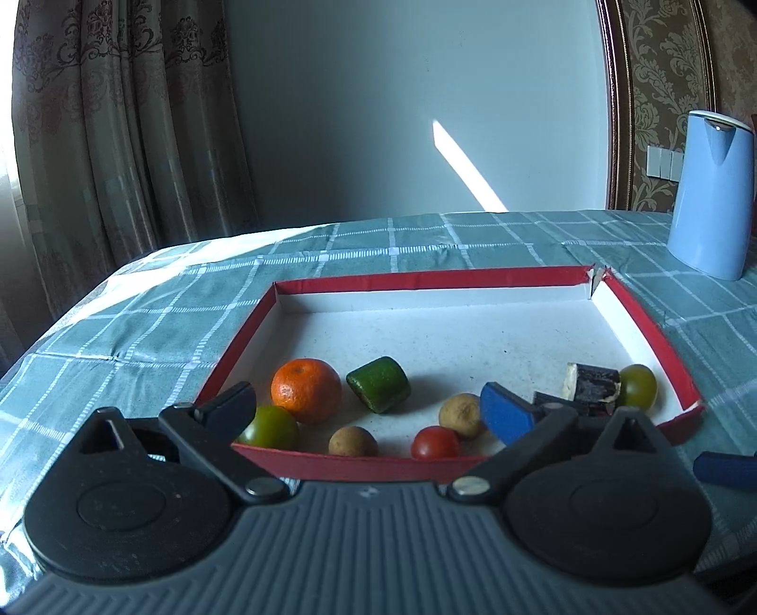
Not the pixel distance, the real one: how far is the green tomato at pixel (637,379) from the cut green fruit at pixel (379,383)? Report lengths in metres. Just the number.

0.163

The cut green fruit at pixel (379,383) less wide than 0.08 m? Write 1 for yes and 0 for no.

1

